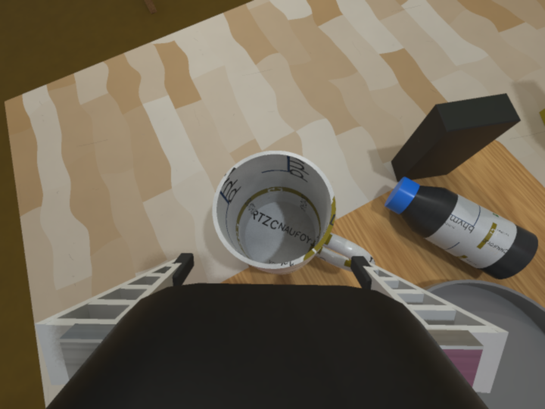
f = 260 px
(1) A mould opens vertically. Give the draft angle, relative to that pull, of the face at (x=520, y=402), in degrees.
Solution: 90 deg
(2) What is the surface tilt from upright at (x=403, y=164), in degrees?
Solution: 0 deg
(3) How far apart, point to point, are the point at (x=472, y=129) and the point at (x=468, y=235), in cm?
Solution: 7.7 centimetres
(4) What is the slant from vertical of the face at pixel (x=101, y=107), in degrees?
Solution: 90 deg
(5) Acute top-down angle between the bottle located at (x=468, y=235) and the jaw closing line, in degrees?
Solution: 34 deg
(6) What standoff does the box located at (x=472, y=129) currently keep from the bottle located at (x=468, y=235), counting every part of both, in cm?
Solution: 0.7 centimetres
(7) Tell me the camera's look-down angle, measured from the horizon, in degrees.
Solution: 71 deg
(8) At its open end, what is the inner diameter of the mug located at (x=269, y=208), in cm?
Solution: 6.9 centimetres
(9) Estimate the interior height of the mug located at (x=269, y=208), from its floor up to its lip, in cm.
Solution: 9.0 centimetres
